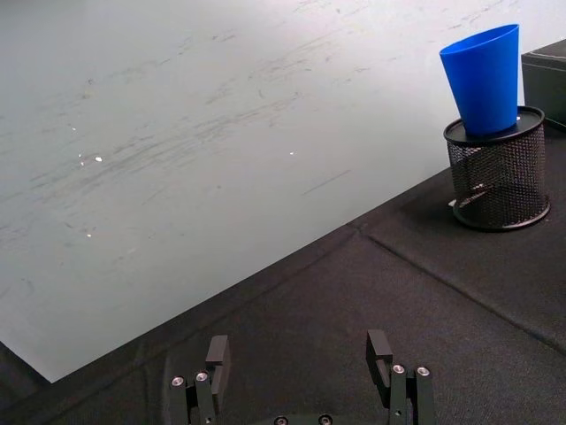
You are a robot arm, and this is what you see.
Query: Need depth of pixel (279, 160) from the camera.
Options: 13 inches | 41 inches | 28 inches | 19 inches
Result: 28 inches
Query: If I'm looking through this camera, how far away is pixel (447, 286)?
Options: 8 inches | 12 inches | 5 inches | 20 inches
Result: 12 inches
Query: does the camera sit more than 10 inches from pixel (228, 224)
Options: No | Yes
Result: Yes
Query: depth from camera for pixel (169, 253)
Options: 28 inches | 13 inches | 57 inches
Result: 28 inches
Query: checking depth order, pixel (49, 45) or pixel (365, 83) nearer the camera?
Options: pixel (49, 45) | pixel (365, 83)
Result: pixel (49, 45)
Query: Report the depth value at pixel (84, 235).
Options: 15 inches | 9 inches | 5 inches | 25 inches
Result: 25 inches
